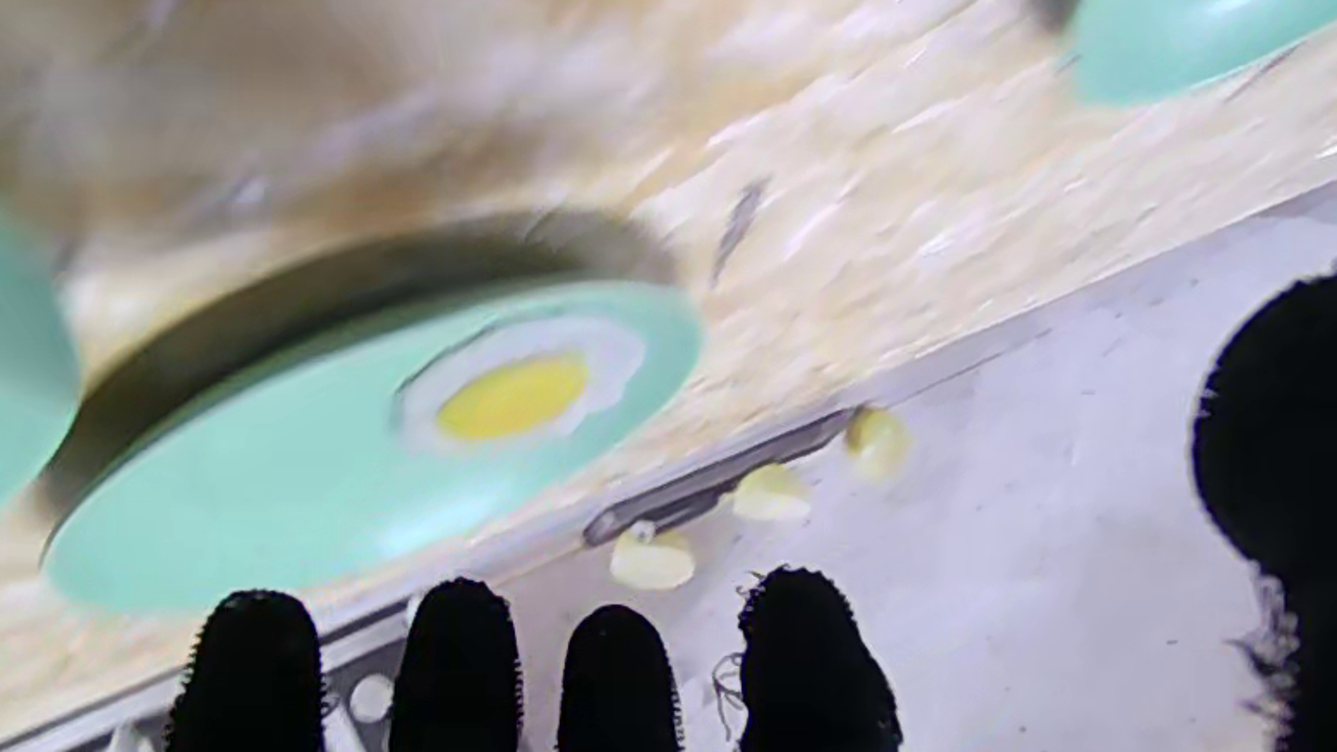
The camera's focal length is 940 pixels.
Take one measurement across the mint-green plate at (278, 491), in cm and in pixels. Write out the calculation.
Real size ~ 16.9 cm
Edges: (45, 563), (695, 321)
Size in pixels = sqrt((695 - 45)**2 + (563 - 321)**2) = 694 px
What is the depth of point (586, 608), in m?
0.498
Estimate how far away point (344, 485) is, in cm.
27.3
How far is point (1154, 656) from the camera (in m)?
0.552
